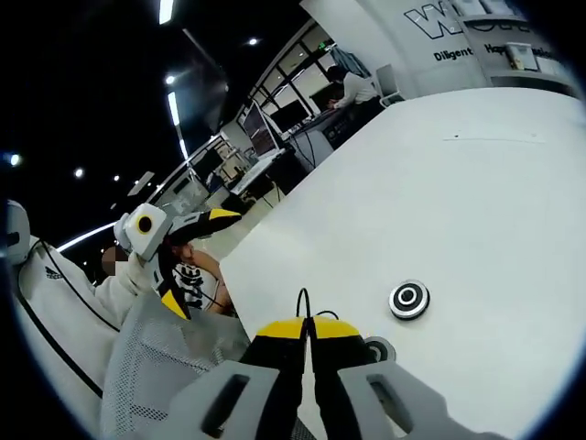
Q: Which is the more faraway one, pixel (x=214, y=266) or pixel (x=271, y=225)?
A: Pixel (x=214, y=266)
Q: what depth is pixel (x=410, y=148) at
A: Approximately 40.4 cm
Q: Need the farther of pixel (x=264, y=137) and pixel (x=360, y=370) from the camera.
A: Pixel (x=264, y=137)
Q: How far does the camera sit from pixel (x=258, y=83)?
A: Approximately 376.9 cm
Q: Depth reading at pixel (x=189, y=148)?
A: Approximately 462.9 cm
